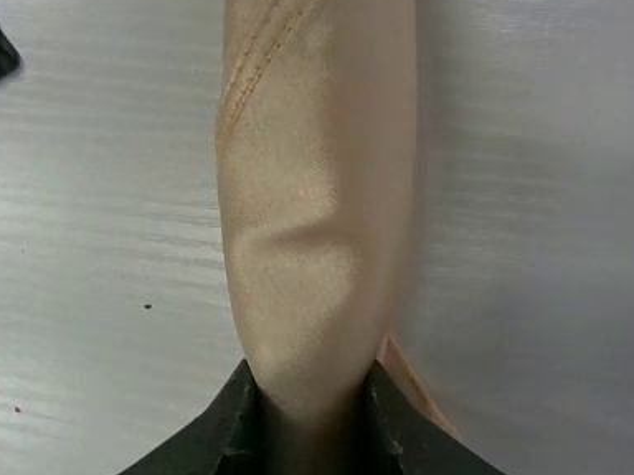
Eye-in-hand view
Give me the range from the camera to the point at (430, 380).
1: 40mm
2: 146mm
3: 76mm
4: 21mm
2
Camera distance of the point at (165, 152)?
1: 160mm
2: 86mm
1
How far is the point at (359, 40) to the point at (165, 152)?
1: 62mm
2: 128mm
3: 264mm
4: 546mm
1
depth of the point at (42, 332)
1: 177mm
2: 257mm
1
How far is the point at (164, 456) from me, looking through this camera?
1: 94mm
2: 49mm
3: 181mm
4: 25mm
1
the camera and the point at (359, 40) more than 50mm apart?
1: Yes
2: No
1
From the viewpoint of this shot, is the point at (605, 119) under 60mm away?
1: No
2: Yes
1
